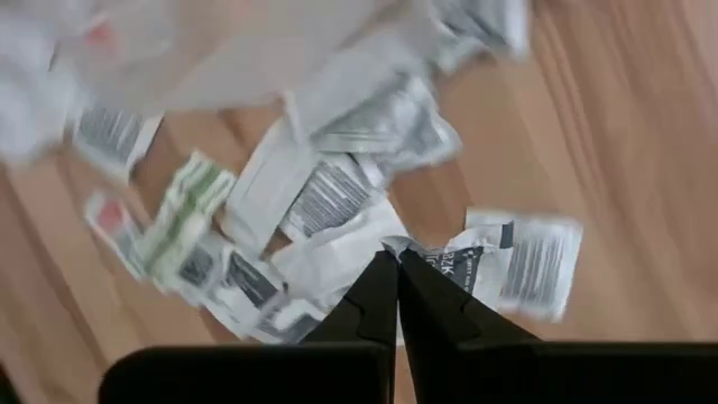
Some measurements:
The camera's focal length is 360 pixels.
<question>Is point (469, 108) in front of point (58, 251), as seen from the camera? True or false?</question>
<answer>True.</answer>
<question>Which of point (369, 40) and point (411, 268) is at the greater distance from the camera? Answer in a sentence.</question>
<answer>Point (369, 40) is further.</answer>
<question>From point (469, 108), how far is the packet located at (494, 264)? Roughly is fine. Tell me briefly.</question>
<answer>roughly 8 cm</answer>
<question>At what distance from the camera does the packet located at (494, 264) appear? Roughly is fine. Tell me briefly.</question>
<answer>19 cm or so.</answer>
